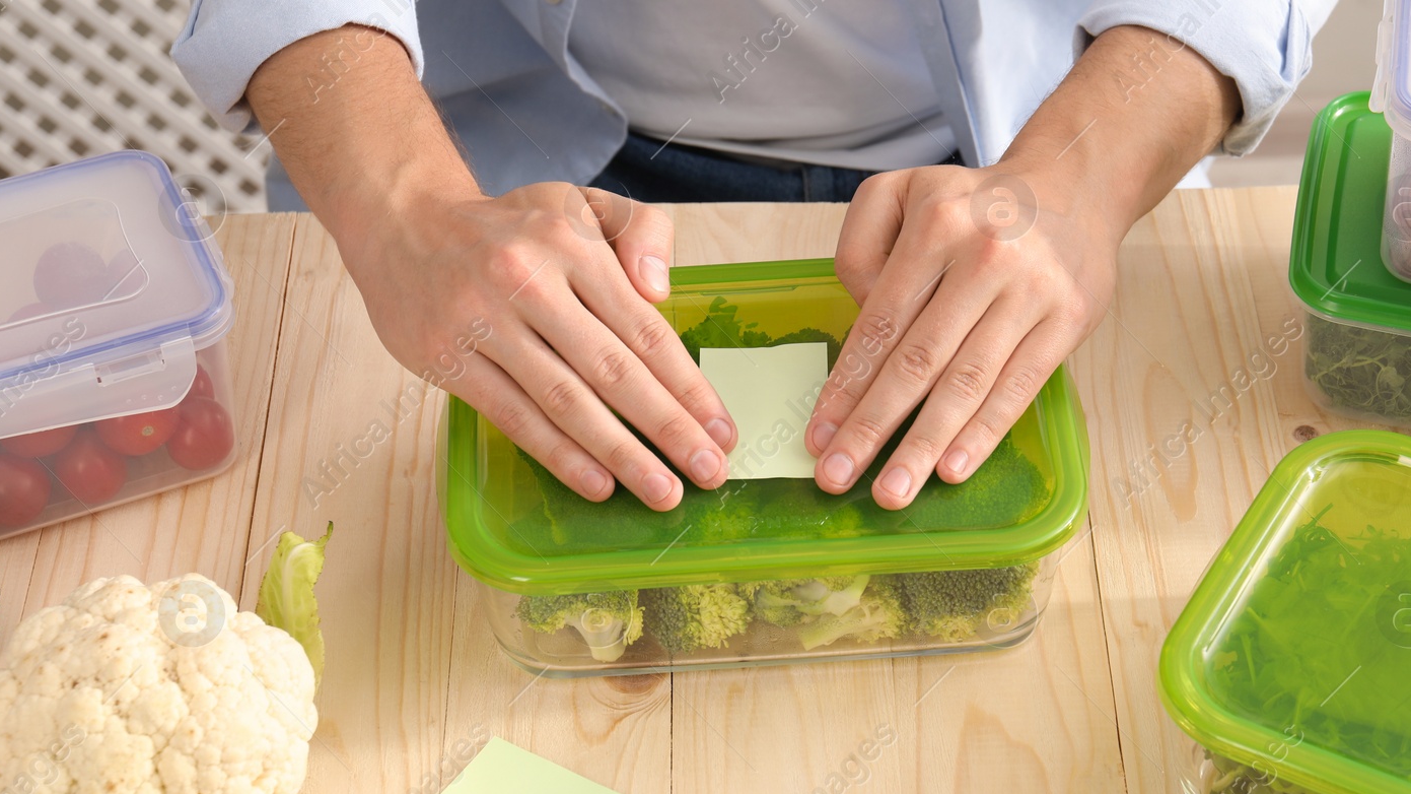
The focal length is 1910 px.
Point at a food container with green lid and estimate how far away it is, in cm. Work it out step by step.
Pixel: (763, 528)
Edges: (451, 543), (1084, 504)
Size in the image = sqrt((1084 - 451)^2 + (543 - 504)^2) = 634 px
Physical size: about 22.0 cm
Distance = focal length * physical size / size in the image = 1910 * 22.0 / 634 = 66.3 cm
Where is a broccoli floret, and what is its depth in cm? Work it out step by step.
Pixel: (964, 600)
Edges: (904, 608), (1031, 588)
Size in the image = sqrt((1031 - 904)^2 + (608 - 588)^2) = 129 px
Physical size: about 4.5 cm
Distance = focal length * physical size / size in the image = 1910 * 4.5 / 129 = 66.6 cm
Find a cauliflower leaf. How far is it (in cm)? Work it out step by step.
Pixel: (295, 593)
Edges: (292, 533), (319, 684)
Size in the image = sqrt((319 - 292)^2 + (684 - 533)^2) = 153 px
Physical size: about 5.4 cm
Distance = focal length * physical size / size in the image = 1910 * 5.4 / 153 = 67.4 cm
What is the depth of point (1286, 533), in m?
0.652
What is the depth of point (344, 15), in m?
0.761
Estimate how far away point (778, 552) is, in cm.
64.3
